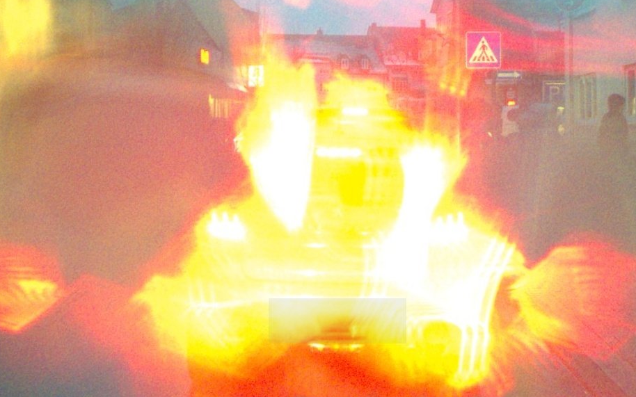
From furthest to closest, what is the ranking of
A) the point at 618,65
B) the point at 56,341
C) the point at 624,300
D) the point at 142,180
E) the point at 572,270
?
1. the point at 142,180
2. the point at 618,65
3. the point at 572,270
4. the point at 624,300
5. the point at 56,341

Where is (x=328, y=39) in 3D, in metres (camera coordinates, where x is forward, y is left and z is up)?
(5.99, -0.05, 0.81)

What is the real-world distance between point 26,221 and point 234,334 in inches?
484

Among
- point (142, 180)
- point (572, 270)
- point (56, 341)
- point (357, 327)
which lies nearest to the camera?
point (357, 327)

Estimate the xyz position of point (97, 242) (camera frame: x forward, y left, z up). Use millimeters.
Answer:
(30715, 5950, -1116)

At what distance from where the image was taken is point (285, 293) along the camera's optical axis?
235 inches

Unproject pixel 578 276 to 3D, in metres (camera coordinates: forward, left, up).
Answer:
(10.51, -2.44, -0.70)

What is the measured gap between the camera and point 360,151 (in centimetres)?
643

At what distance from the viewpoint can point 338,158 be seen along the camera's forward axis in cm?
630

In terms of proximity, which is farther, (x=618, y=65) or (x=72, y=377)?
(x=618, y=65)

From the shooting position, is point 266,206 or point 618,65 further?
point 618,65

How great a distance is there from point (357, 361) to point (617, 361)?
1.91m

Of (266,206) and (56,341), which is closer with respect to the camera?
(266,206)

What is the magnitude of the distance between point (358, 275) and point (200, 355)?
918 mm

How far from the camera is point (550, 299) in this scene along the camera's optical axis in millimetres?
9323

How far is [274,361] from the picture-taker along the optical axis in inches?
236

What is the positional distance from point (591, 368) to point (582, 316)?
1630 millimetres

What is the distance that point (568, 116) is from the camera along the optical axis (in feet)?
101

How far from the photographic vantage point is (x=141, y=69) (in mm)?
30601

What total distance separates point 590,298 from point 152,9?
22939mm

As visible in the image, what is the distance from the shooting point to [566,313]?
864 centimetres

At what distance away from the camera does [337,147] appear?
6.39 metres

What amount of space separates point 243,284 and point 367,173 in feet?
2.89
